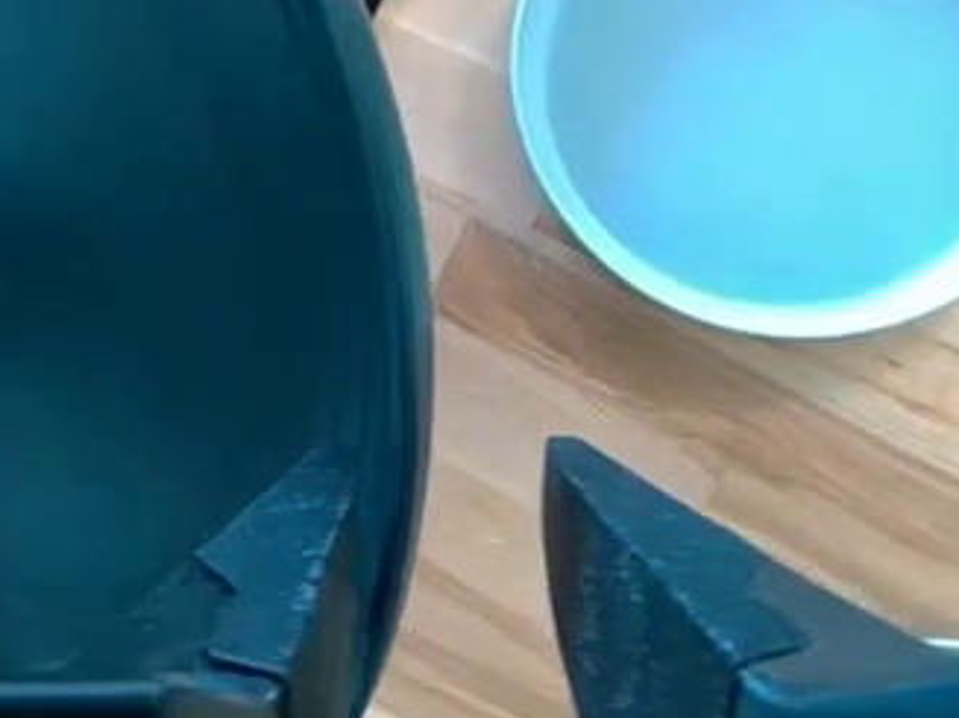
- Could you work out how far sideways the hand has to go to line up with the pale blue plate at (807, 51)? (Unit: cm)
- right by 14.4 centimeters
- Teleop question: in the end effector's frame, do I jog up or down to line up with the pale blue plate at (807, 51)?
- up
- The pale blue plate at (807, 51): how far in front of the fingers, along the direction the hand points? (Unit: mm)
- 250 millimeters
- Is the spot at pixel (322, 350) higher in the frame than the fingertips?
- yes
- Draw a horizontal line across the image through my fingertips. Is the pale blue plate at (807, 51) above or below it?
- above
